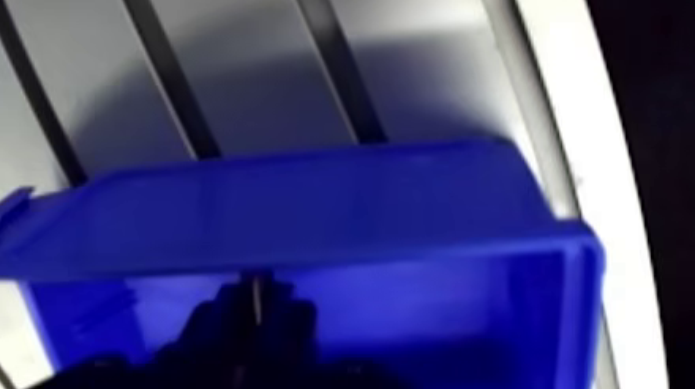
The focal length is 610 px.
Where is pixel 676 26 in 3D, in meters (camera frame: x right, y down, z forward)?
(0.616, -0.331, 0.993)

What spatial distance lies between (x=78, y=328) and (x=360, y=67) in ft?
0.423

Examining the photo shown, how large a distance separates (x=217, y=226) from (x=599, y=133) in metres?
0.117

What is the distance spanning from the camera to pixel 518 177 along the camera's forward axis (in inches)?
5.64

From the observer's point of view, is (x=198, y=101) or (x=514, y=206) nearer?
(x=514, y=206)

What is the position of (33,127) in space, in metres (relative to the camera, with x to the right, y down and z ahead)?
(-0.111, -0.026, 0.193)

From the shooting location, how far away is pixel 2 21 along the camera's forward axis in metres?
0.183

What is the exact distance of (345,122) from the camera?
7.19 inches

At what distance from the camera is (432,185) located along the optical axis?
0.460 ft

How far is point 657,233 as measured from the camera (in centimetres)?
114.7

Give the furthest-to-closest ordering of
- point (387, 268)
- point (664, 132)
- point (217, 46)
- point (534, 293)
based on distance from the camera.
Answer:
point (664, 132) → point (387, 268) → point (217, 46) → point (534, 293)

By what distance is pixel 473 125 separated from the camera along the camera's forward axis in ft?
0.584

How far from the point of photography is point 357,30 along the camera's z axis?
171 mm

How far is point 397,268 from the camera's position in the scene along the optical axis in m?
0.198

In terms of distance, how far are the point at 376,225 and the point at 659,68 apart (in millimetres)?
1105

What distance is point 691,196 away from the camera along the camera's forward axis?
111.1cm

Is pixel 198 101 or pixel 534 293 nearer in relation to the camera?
pixel 534 293

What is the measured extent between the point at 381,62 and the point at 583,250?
0.088 metres

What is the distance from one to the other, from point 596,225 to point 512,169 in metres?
0.056

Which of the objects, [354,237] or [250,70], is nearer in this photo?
[354,237]

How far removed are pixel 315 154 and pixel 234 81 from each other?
34mm

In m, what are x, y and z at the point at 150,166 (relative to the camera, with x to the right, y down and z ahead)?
(-0.065, -0.010, 0.192)

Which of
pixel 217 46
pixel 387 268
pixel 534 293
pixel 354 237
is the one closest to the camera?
pixel 354 237
